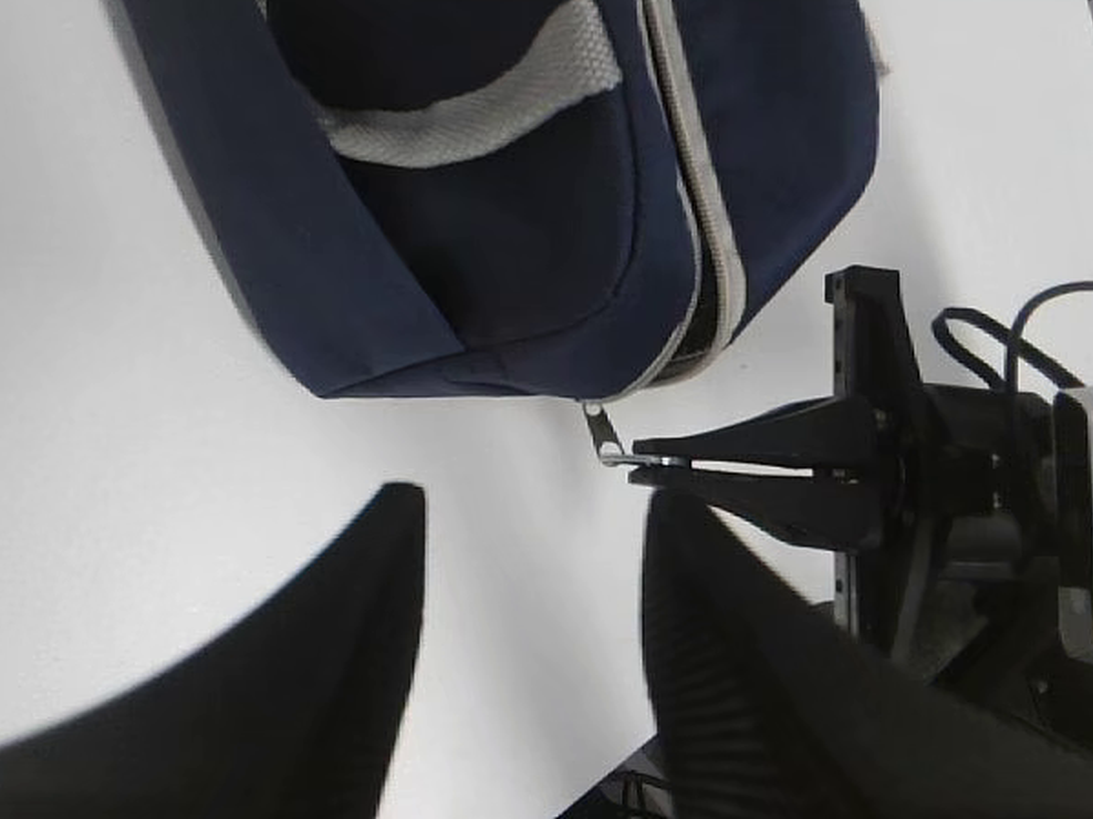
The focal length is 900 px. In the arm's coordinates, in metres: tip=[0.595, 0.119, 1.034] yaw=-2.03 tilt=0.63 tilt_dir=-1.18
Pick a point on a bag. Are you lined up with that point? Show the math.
Bag: pixel (511, 166)
Going straight down, the gripper lands at: (240, 479)
Gap right in the picture: about 0.026 m
Gap up in the picture: about 0.080 m
Picture right, in the arm's axes = (cos(yaw), sin(yaw)) = (cos(-2.03), sin(-2.03)) = (-0.443, -0.896)
Picture up, in the arm's axes = (-sin(yaw), cos(yaw)) = (0.896, -0.443)
Move = gap right * picture right + gap up * picture up = 0.026 * (-0.443, -0.896) + 0.080 * (0.896, -0.443) = (0.060, -0.059) m
Target = tip + move = (0.595, 0.119) + (0.060, -0.059) = (0.655, 0.060) m
Length of the move = sqrt(0.060^2 + (-0.059)^2) = 0.084 m
Lined up (within 0.02 m)? 0.084 >= 0.02, so no
